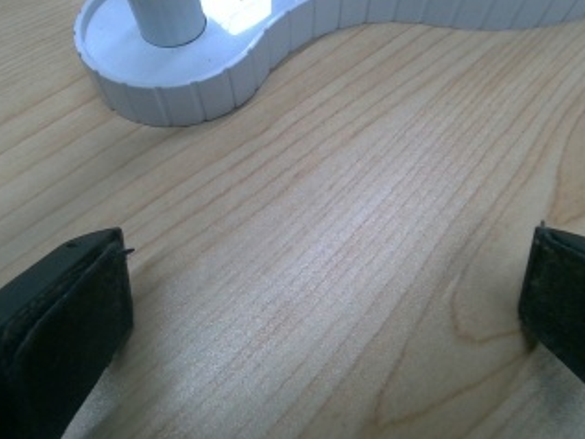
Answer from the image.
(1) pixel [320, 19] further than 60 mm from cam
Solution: yes
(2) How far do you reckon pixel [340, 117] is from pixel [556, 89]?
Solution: 7.1 cm
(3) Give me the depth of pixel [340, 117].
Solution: 12.2 cm
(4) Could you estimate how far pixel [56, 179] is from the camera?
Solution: 11.0 cm
